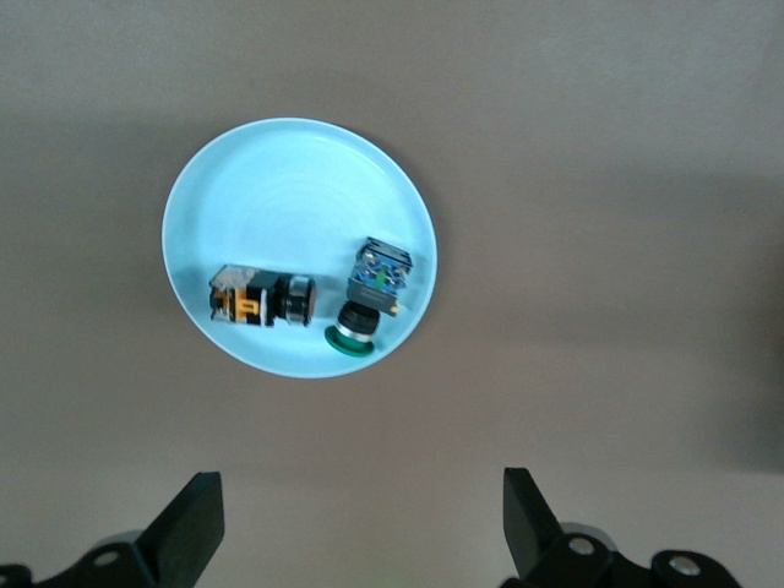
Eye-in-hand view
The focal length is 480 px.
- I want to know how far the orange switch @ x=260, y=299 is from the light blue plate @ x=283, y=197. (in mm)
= 71
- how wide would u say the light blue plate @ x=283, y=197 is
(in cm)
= 18.5
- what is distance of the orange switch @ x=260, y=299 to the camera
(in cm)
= 31.4
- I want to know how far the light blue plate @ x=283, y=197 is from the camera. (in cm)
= 32.2
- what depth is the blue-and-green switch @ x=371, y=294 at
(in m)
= 0.319
